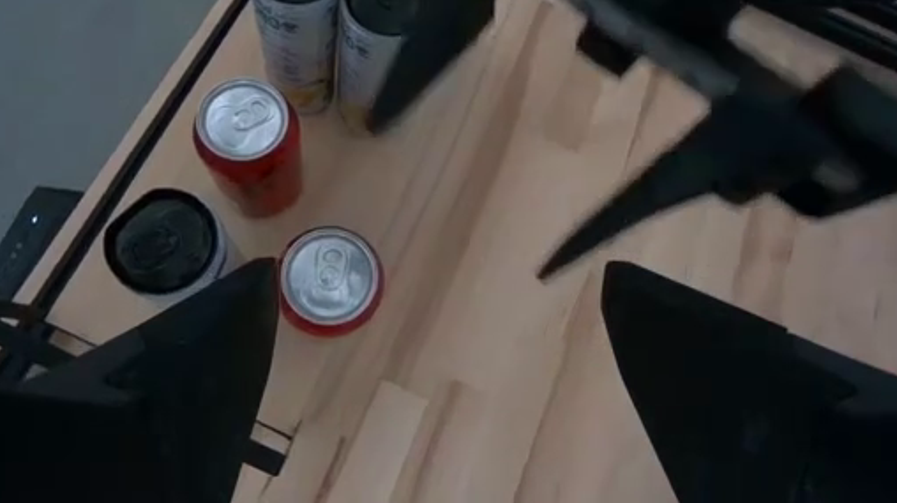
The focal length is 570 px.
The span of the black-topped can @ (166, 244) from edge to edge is 5.4 cm.
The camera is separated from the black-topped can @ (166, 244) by 28.4 cm.
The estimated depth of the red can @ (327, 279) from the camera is 32.4 cm.
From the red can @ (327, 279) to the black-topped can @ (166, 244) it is 8.8 cm.
